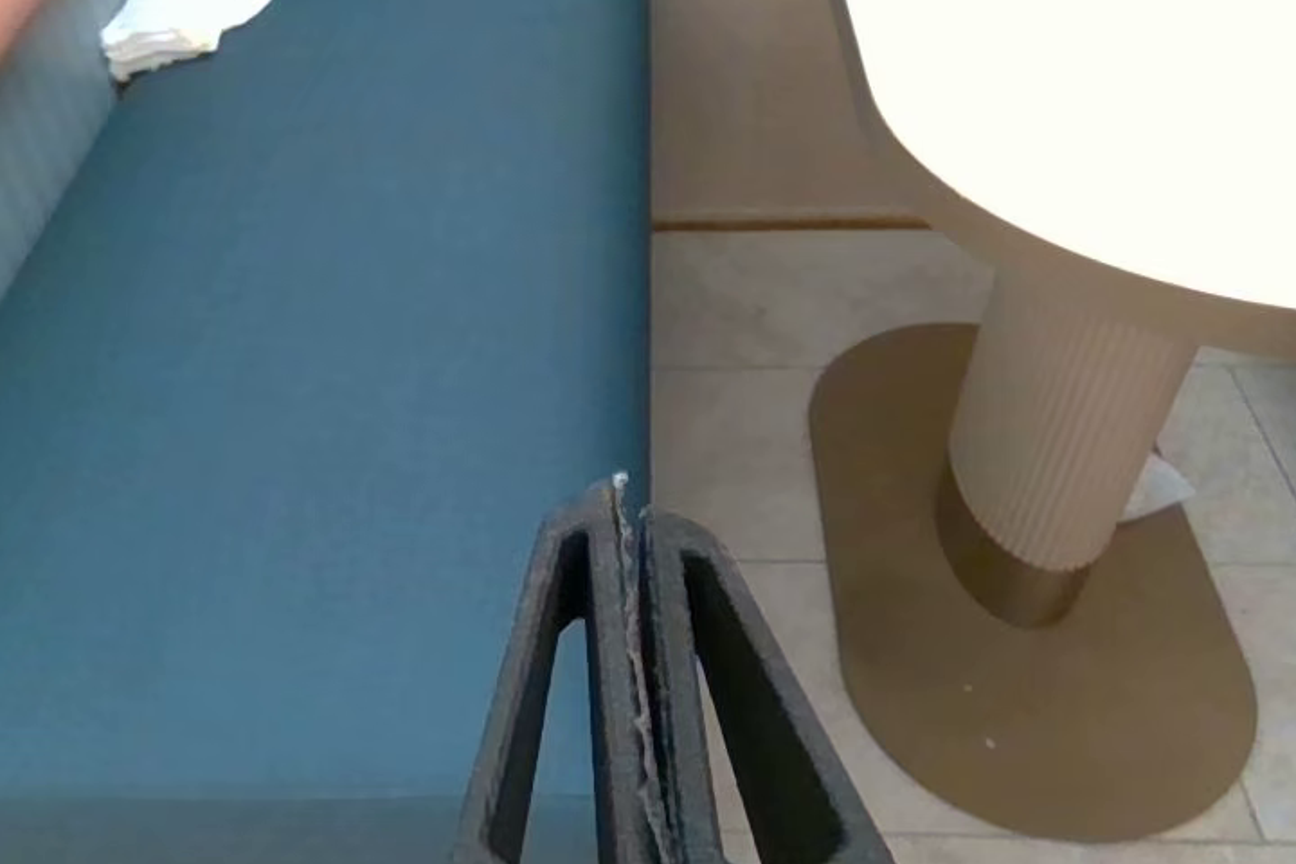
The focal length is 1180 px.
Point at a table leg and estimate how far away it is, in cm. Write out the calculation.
Location: (1043, 666)
Opposite edges: (984, 321), (1075, 837)
Size in the image = √((1075 - 984)² + (837 - 321)²) = 524 px
Real size ≈ 48.2 cm
Distance = focal length · real size / size in the image = 1180 · 48.2 / 524 = 108.5 cm
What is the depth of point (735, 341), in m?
1.530
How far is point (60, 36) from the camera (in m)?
1.023
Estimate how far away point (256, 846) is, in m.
0.615
